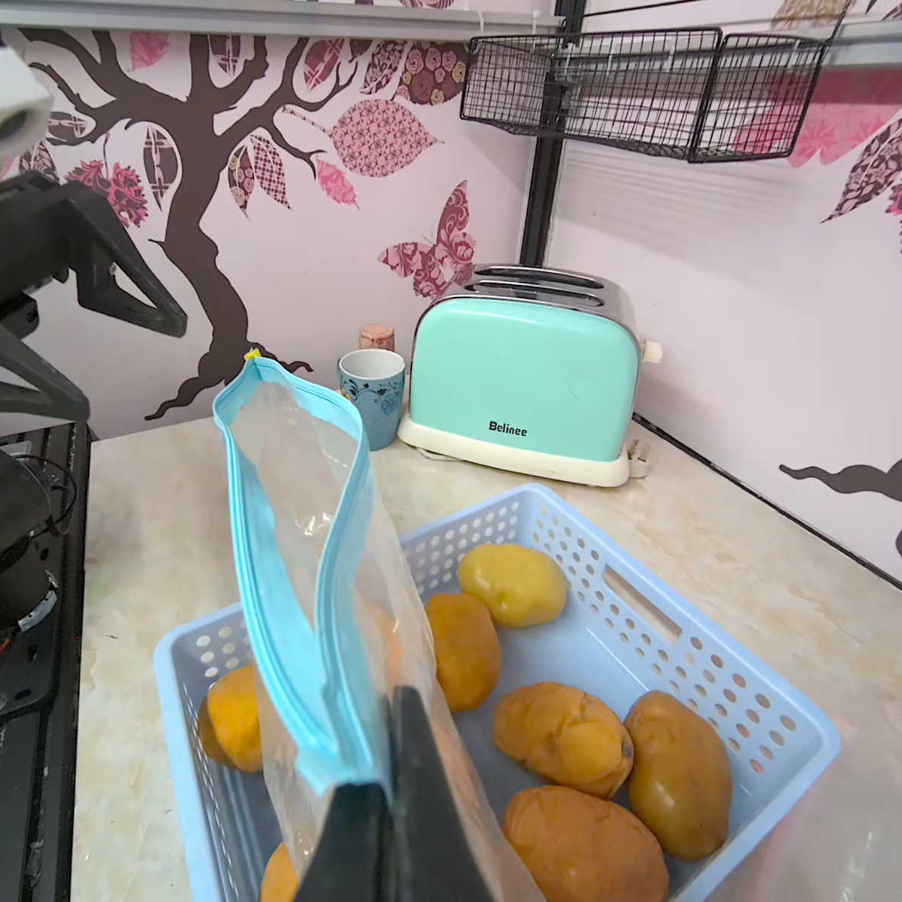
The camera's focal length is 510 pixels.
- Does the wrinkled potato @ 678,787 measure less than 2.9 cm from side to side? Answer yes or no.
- No
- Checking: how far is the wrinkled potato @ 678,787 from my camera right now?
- Around 29.3 cm
